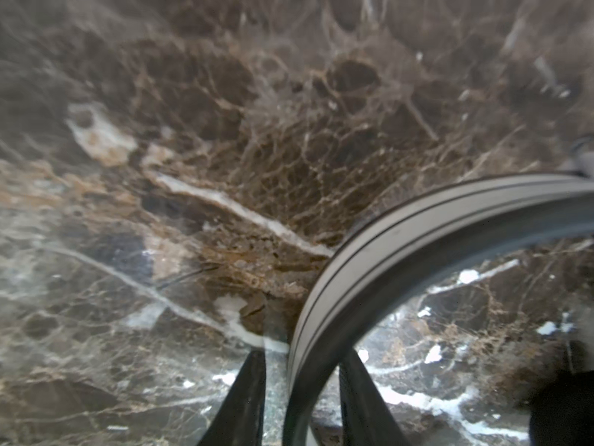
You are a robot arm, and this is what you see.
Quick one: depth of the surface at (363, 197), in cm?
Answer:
I'd estimate 8.7 centimeters.
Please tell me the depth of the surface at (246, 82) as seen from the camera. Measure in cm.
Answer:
Roughly 7.1 centimeters.
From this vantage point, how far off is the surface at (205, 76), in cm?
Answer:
I'd say 6.9 centimeters.
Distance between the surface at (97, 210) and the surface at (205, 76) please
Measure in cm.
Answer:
Roughly 4.9 centimeters in a straight line.
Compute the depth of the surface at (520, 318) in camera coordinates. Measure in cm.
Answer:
11.9 centimeters or so.
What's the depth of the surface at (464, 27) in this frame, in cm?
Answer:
7.5 centimeters.
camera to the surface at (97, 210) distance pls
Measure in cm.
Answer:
It's roughly 7.5 centimeters from the lens.
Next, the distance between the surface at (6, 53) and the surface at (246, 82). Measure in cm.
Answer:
Looks like 5.7 centimeters.
